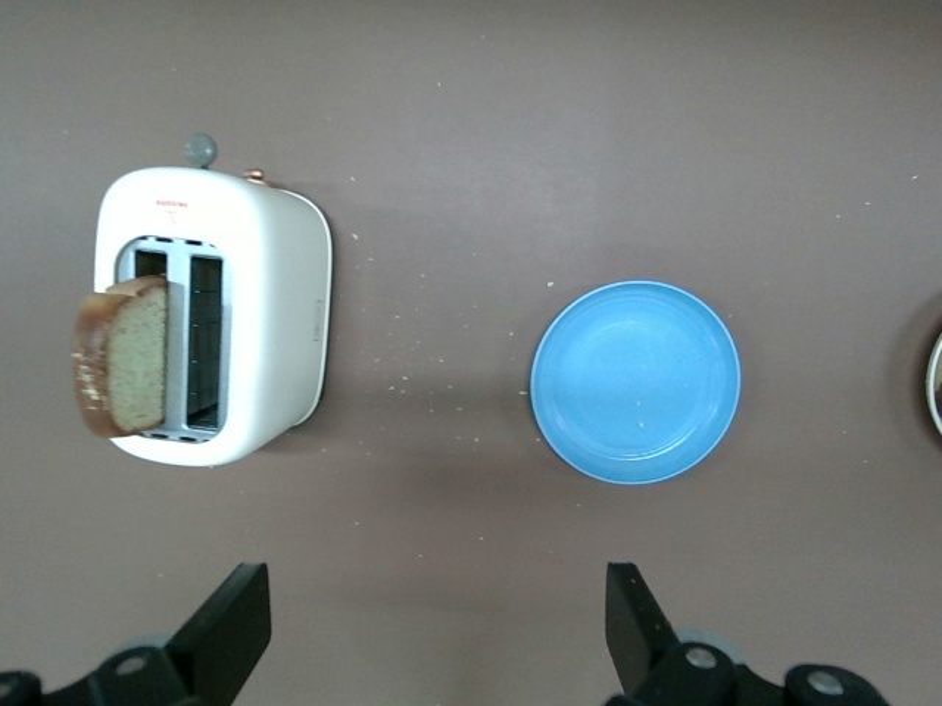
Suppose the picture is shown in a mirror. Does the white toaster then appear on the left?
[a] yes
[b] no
b
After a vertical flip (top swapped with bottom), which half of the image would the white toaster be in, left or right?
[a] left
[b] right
a
